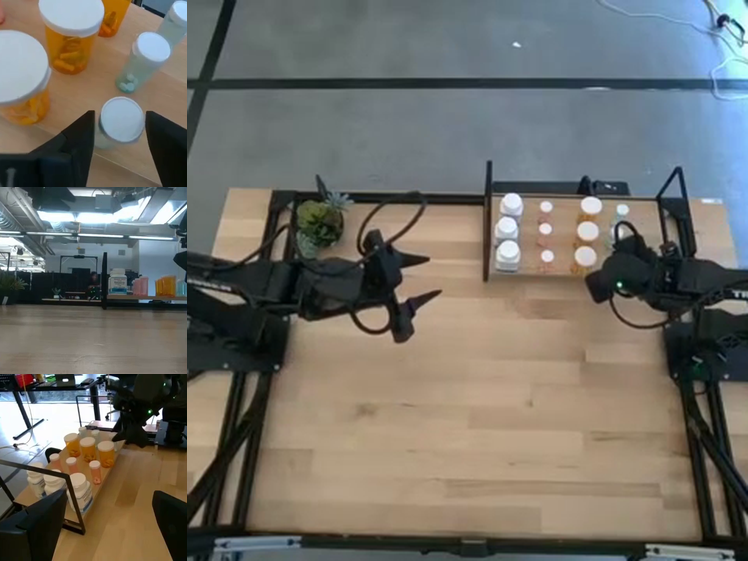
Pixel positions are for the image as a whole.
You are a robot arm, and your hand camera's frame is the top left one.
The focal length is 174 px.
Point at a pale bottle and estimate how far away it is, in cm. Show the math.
Pixel: (120, 120)
Opposite edges: (119, 144), (120, 96)
Size in pixels = √((120 - 119)² + (144 - 96)²) = 48 px
Physical size ≈ 2.9 cm
Distance from the camera = focal length · physical size / size in pixels = 174 · 2.9 / 48 = 10.5 cm
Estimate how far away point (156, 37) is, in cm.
12.9
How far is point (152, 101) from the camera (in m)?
0.177
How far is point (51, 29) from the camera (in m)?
0.117
